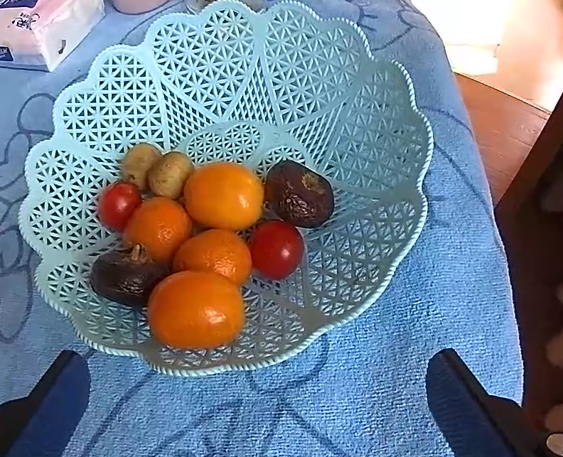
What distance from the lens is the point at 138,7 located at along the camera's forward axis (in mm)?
357

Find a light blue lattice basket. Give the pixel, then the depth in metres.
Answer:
(330,110), 0.250 metres

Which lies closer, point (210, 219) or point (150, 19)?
point (210, 219)

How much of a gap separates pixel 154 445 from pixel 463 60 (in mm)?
1667

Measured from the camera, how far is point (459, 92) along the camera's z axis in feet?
0.88

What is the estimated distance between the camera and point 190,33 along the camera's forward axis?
0.26 m

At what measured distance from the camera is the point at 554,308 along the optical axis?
873mm

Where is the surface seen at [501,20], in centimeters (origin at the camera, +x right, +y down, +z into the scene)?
(102.0, -95.0, 165.9)

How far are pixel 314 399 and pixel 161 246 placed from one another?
0.10 m

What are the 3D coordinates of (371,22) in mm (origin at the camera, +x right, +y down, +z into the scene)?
(75, -168, 324)

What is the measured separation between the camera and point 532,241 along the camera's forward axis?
973 millimetres

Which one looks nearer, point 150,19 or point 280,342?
point 280,342

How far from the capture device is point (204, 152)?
266mm

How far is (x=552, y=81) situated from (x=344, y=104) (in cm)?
168.2

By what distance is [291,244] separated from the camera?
21.2 cm

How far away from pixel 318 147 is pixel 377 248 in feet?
0.28

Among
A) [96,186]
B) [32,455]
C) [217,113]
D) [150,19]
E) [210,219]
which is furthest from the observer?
[150,19]

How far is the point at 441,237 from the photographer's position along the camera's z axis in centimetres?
21.1
